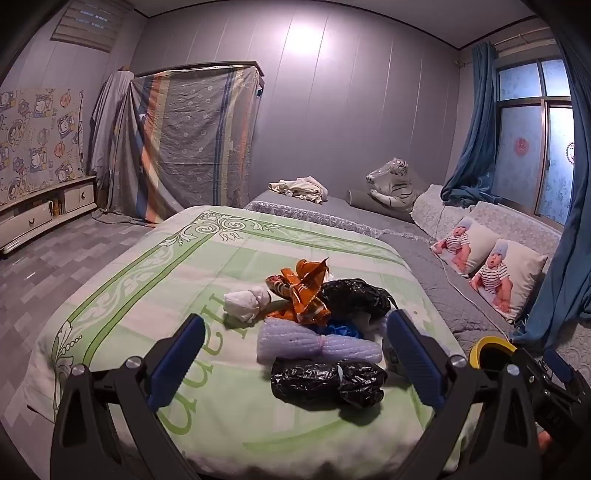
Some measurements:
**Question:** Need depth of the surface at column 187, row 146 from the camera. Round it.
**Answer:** 177 centimetres

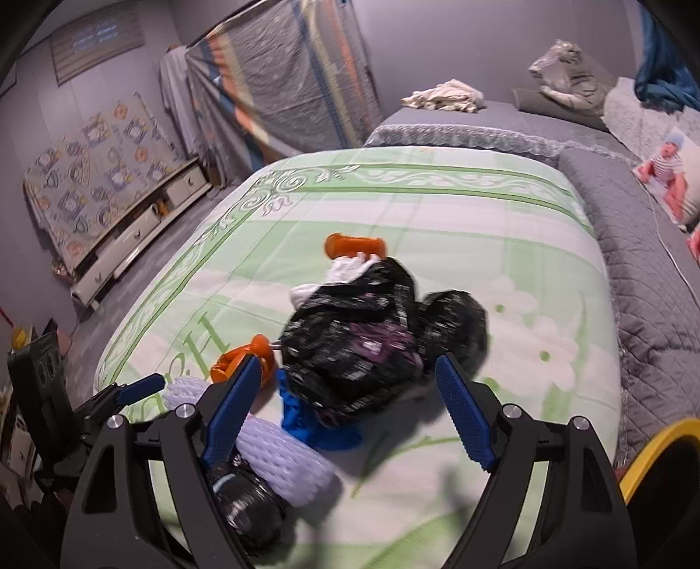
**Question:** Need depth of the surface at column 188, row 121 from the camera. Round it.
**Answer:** 209 centimetres

